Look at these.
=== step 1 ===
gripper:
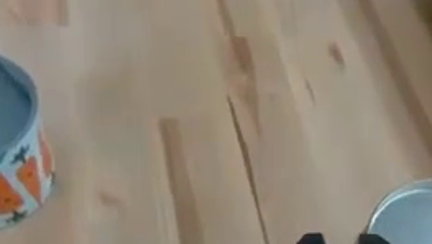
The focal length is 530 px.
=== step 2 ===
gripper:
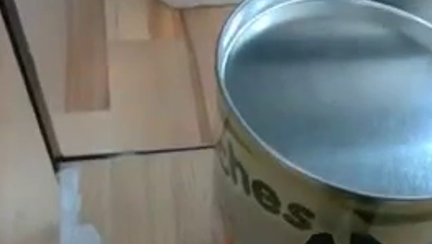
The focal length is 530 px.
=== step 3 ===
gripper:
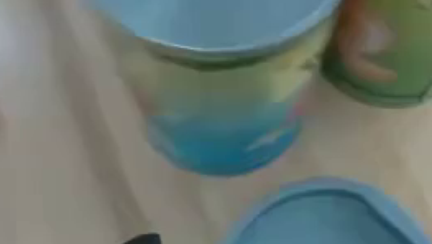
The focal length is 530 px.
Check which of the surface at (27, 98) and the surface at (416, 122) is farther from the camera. The surface at (27, 98).
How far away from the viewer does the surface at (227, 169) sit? 213 millimeters.
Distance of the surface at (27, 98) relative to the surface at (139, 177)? 67 millimeters.
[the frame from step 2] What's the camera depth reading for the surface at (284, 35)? 129 millimeters.
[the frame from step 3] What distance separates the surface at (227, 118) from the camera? 160 millimeters.
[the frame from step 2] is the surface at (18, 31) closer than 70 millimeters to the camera No.
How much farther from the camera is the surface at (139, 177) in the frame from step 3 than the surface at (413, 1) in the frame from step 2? 121 millimeters.
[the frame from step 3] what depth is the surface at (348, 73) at 216 millimeters.
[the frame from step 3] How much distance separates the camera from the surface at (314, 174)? 210 millimeters.
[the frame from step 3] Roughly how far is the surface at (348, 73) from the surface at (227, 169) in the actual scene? 62 millimeters.
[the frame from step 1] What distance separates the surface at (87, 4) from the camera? 377 millimeters.
